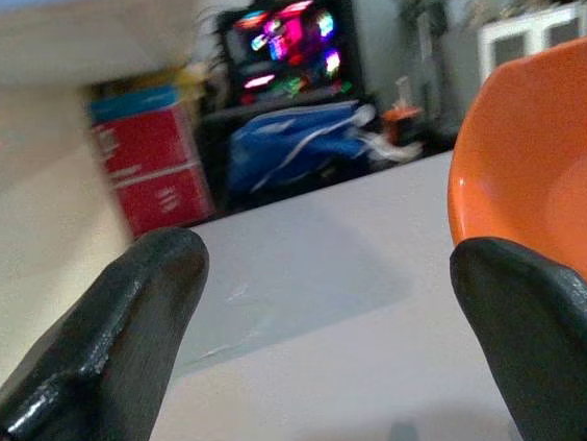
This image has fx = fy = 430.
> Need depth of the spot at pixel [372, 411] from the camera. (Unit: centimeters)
Estimated at 28.9 centimeters.
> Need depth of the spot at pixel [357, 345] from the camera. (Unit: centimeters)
Estimated at 35.5 centimeters.
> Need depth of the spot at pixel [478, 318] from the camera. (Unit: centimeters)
Estimated at 9.4 centimeters.
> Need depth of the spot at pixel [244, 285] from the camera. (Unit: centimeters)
Estimated at 49.6 centimeters.
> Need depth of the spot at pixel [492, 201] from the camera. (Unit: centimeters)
Estimated at 21.9 centimeters.
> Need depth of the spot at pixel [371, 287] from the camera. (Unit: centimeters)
Estimated at 43.5 centimeters.
